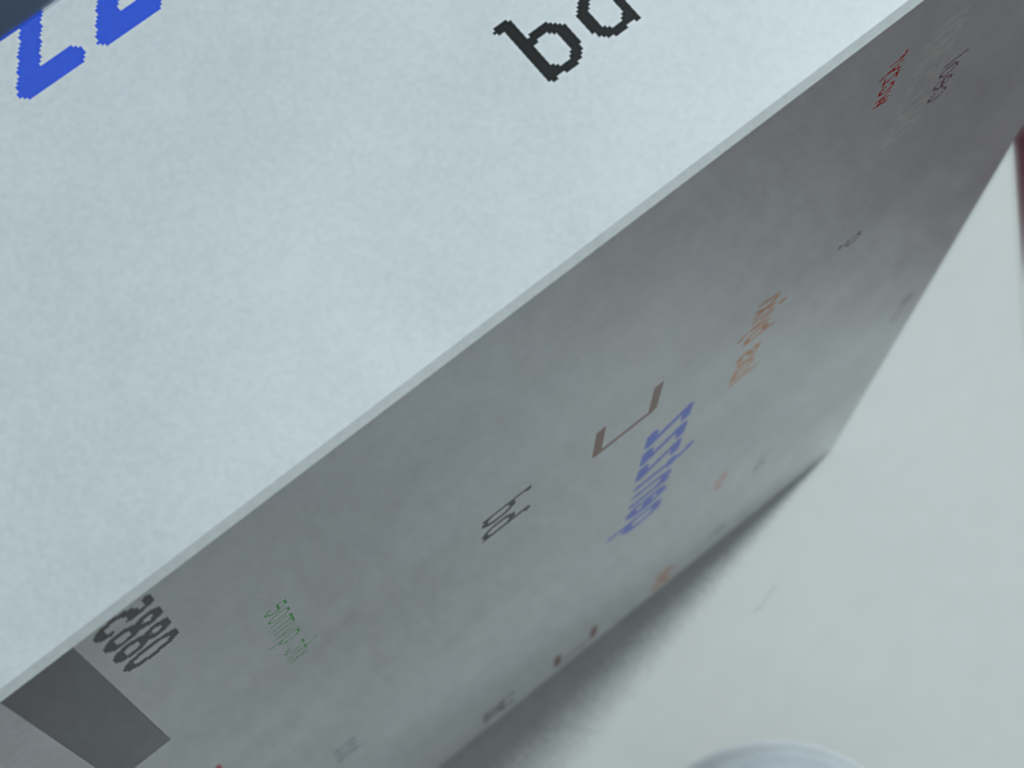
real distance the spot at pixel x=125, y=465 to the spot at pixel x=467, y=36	5.6 cm
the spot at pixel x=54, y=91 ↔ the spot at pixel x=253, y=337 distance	3.4 cm
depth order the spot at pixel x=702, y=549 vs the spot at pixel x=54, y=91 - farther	the spot at pixel x=702, y=549
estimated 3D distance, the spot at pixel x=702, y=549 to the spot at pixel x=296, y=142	27.9 cm
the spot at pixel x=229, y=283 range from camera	20.4 cm
